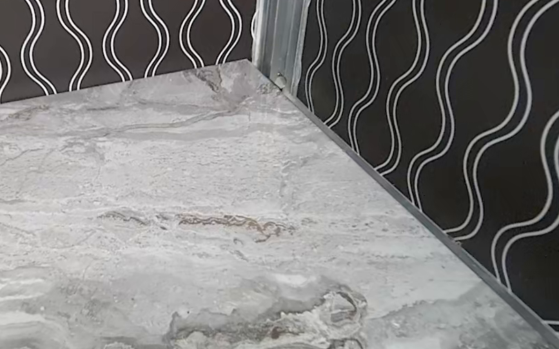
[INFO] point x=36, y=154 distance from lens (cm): 32.8
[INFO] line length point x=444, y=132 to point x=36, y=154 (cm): 30.1
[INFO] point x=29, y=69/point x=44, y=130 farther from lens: point x=29, y=69
